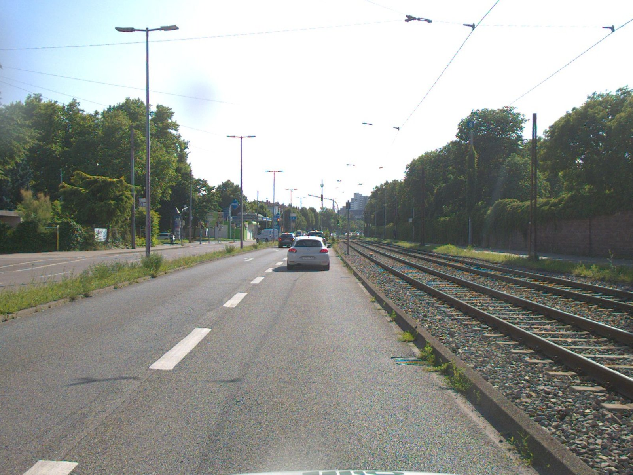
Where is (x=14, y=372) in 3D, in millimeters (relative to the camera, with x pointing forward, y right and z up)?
(6941, -3266, -1391)

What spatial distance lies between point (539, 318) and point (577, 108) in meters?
26.5

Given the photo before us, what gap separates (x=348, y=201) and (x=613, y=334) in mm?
35678

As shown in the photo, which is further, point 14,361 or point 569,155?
point 569,155

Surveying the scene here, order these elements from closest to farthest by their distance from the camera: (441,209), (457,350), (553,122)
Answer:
(457,350) → (553,122) → (441,209)

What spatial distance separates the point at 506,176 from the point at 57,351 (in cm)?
5794

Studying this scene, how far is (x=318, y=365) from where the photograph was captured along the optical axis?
748 cm

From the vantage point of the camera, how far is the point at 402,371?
286 inches

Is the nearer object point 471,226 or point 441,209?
point 471,226

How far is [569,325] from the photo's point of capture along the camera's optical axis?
1046 cm

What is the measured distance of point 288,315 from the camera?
11.9m

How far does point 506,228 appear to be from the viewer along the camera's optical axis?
49.2m

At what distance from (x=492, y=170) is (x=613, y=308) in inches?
2231

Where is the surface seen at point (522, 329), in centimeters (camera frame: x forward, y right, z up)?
(1016, 328, -139)

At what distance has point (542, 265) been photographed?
25.9 m

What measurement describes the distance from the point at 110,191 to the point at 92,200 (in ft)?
5.95

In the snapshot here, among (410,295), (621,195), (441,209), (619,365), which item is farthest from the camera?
(441,209)

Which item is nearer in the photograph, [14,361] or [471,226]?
[14,361]

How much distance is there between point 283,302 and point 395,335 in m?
4.86

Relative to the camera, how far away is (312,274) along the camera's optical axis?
78.5 feet

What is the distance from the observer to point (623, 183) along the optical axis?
99.7 feet

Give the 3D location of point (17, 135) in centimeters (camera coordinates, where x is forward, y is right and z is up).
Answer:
(3243, -1516, 494)

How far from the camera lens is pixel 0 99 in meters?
30.0
